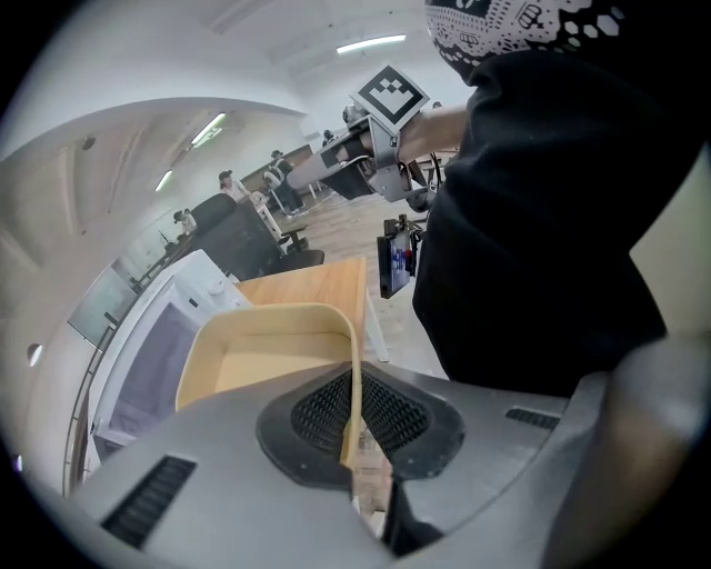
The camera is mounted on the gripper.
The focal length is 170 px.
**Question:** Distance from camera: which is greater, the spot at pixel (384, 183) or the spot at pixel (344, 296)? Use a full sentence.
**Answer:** When the spot at pixel (384, 183) and the spot at pixel (344, 296) are compared by camera distance, the farther is the spot at pixel (344, 296).

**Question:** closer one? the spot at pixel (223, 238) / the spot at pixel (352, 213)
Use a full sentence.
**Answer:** Between the spot at pixel (223, 238) and the spot at pixel (352, 213), the one more in the foreground is the spot at pixel (223, 238).

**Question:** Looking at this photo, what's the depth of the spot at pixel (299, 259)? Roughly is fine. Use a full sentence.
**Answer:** The spot at pixel (299, 259) is at a depth of 1.3 m.

